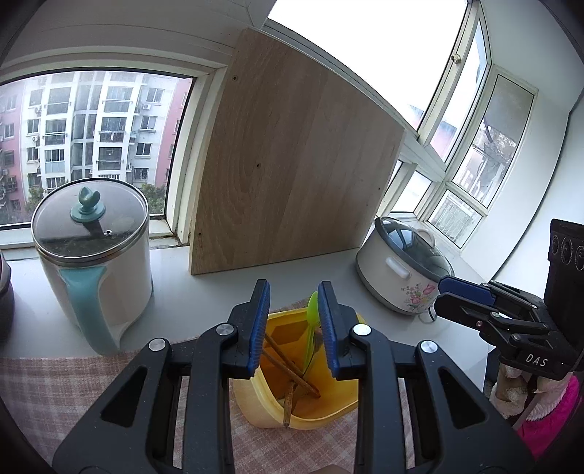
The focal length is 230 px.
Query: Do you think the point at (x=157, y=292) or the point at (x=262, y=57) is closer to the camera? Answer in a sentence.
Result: The point at (x=262, y=57) is the nearer one.
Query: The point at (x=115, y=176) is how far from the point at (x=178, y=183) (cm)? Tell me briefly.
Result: roughly 13.4 cm
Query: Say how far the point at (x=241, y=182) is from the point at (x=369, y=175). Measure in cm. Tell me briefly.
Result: Looks like 36.6 cm.
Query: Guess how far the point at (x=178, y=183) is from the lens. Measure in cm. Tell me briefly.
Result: Around 36.4 cm.
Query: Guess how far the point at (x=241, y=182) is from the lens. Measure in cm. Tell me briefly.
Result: 34.7 cm, roughly.
